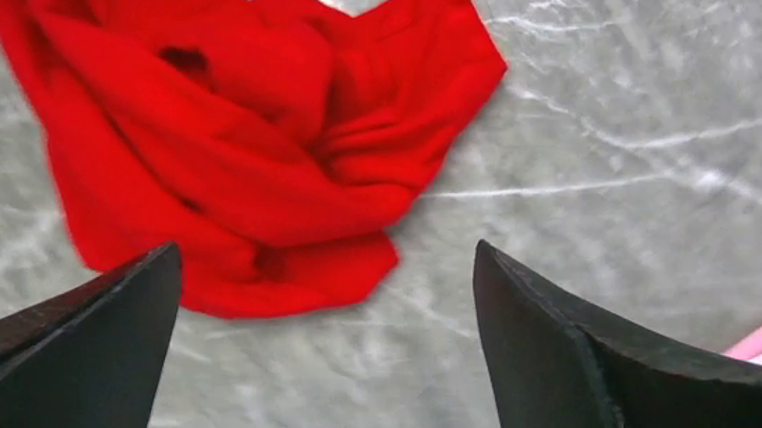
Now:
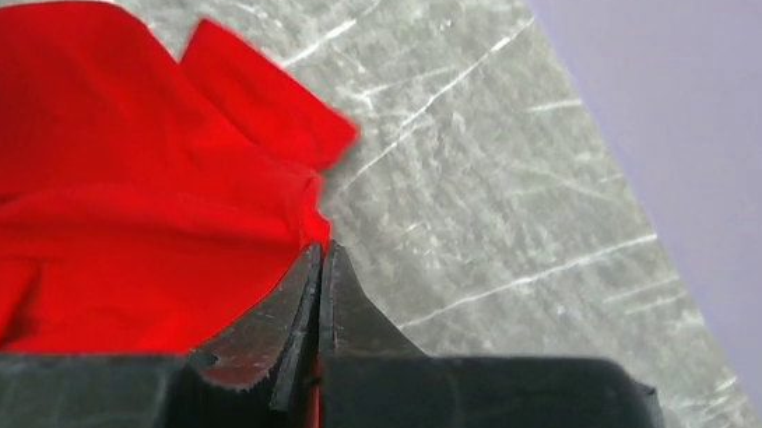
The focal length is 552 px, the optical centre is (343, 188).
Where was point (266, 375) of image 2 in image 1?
on the gripper
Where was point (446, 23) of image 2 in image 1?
out of view
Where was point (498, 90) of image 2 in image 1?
out of view
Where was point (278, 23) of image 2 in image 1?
out of view
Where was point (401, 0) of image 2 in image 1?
out of view
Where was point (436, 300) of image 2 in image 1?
[744, 108]
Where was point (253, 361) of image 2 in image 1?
on the gripper
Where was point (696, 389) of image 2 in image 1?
out of view
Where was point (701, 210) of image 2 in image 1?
out of view
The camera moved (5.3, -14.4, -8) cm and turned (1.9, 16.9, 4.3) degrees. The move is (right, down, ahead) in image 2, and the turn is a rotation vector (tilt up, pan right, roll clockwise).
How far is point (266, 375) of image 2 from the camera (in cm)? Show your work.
Match in image 1: it moves with the camera, so can't triangulate
Depth by eye ≈ 6.6 cm
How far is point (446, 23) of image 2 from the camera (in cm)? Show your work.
Match in image 1: out of view, so can't triangulate
Depth by eye ≈ 50.4 cm
